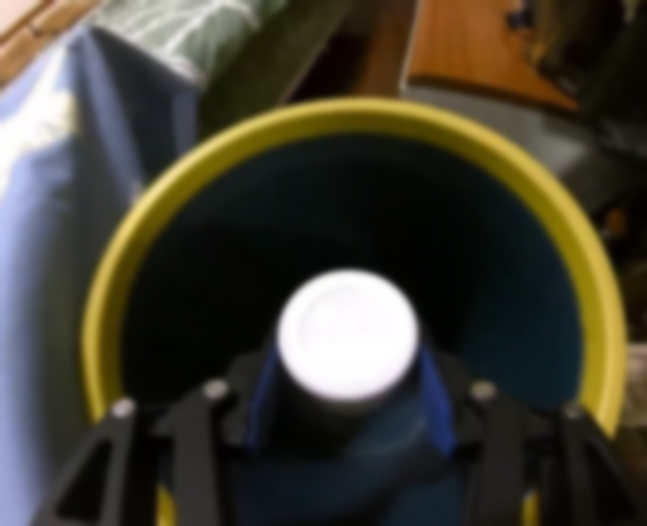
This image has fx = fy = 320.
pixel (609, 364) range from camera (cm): 7.6
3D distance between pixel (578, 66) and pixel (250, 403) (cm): 51.2
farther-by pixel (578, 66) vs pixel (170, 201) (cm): 11.8
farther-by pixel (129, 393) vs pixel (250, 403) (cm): 4.5
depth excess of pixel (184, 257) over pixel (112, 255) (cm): 3.5
